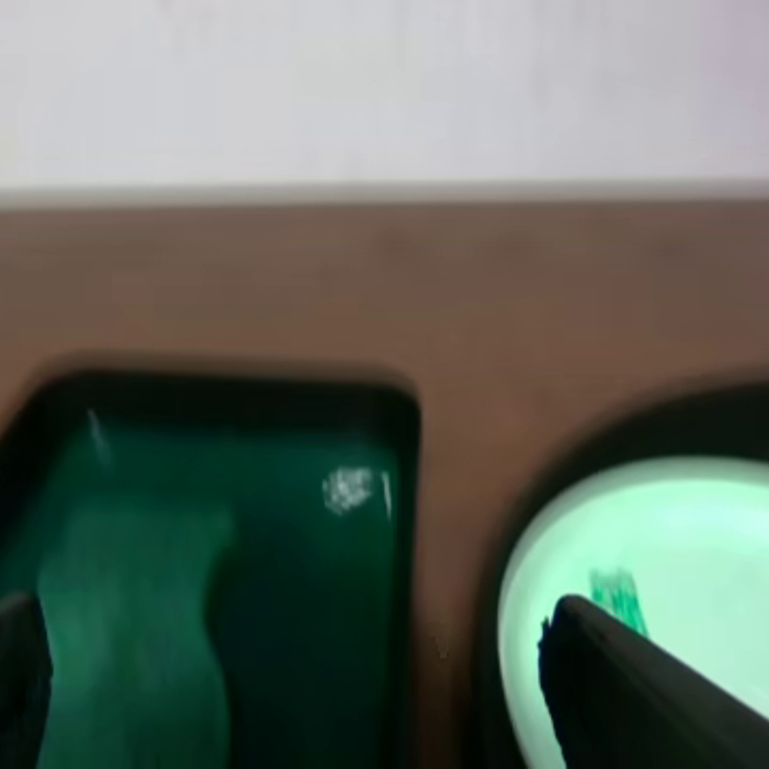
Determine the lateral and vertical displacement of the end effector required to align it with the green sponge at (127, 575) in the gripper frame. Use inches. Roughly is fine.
It's 3 inches left and 5 inches down.

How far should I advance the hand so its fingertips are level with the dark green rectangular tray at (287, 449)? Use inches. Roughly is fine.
9 inches or so.

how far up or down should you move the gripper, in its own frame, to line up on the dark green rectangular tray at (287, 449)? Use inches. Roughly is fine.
Shift 4 inches down.

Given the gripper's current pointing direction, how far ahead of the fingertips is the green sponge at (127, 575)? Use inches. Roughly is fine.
Something like 6 inches.

